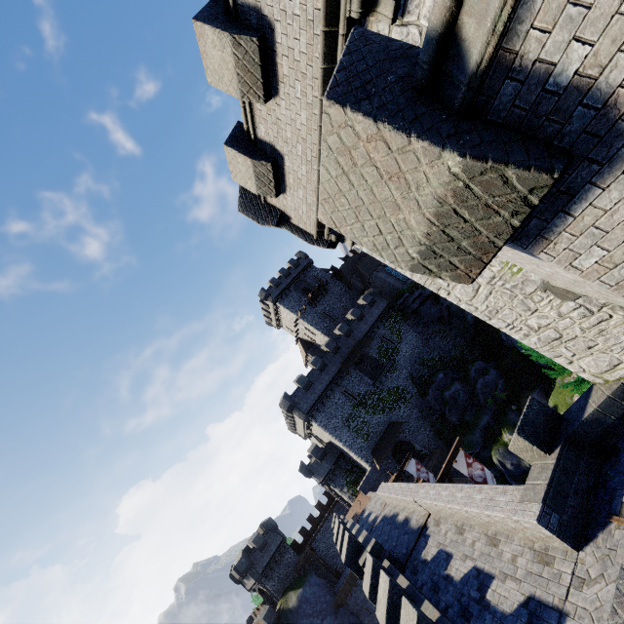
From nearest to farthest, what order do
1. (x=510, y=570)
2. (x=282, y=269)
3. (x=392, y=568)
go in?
(x=510, y=570) < (x=392, y=568) < (x=282, y=269)

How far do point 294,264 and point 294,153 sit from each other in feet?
149

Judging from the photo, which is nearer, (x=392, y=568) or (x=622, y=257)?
(x=622, y=257)

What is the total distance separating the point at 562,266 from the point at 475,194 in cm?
120

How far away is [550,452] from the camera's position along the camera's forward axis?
8.59m

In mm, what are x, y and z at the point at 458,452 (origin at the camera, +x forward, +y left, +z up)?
(17469, -8216, -7888)

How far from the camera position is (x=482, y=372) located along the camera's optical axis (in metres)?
36.2

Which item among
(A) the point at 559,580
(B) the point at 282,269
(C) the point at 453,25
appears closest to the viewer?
(C) the point at 453,25

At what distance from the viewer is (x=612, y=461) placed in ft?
26.4

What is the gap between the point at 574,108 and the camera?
6.56ft

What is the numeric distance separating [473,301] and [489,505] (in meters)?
6.45

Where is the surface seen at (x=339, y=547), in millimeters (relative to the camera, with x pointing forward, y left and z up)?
(18922, -1685, -14280)

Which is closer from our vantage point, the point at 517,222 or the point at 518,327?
the point at 517,222

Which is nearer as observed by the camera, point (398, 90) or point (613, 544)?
point (398, 90)

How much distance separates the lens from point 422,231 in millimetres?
2793

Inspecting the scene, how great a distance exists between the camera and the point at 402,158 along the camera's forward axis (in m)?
2.40

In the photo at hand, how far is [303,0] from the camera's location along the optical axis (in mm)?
5832

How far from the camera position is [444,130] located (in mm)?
2248

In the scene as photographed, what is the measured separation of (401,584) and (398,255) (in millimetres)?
14096

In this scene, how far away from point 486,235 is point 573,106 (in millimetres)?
946

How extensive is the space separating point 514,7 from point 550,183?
106 cm

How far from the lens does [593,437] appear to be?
827cm

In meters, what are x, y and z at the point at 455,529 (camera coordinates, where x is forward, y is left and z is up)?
(12.91, -5.95, -9.02)
